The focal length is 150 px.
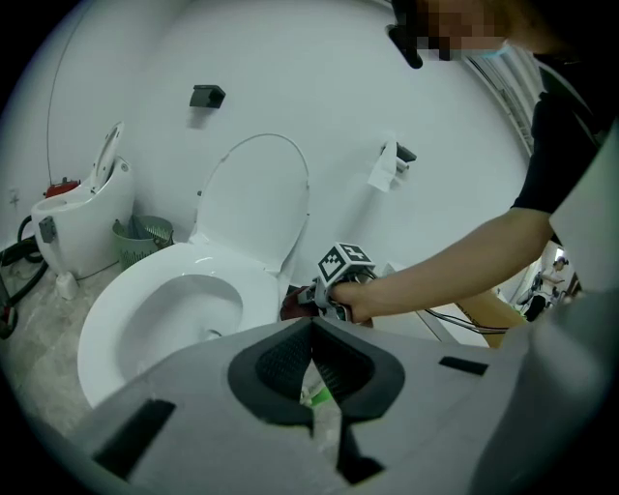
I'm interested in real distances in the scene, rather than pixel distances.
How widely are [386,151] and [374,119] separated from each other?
0.799 feet

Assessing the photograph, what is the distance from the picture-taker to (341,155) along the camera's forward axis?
70.4cm

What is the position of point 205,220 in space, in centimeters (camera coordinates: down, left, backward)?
(-8.3, 34.3, -42.5)

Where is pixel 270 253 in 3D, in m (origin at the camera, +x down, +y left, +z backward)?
(0.026, 0.123, -0.462)

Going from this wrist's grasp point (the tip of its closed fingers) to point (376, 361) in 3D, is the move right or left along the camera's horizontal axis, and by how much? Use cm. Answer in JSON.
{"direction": "right", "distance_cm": 2.3}

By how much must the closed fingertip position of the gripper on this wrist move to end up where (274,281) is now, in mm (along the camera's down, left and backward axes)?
(41, 98, -261)

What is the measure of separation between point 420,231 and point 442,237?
24.8 centimetres

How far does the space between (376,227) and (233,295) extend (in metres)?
0.826

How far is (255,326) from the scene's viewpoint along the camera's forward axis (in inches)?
9.85

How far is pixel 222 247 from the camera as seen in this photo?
43.2 cm

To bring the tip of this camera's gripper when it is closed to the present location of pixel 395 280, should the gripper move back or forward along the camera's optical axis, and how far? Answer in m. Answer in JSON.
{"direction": "forward", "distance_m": 0.093}

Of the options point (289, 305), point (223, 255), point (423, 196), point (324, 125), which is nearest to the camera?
point (289, 305)

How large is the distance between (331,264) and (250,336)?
0.202 metres

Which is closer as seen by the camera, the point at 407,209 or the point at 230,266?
the point at 230,266

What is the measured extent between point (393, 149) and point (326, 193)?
42.1 centimetres

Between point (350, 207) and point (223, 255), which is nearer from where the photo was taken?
point (223, 255)

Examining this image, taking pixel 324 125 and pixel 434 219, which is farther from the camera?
pixel 434 219

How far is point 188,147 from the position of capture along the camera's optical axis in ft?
2.091

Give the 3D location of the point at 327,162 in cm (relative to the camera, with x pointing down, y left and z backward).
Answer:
(-44.6, -10.2, -71.8)

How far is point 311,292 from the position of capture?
304 millimetres

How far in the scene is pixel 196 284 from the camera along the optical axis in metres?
0.389

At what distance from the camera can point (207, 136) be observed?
0.630m

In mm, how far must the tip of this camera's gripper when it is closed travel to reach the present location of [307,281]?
869

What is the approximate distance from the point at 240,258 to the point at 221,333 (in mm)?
291

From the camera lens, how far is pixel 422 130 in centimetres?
63.0

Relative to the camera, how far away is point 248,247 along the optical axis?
0.455m

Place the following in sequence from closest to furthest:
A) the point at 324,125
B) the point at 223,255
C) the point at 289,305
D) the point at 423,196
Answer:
the point at 289,305 → the point at 223,255 → the point at 324,125 → the point at 423,196
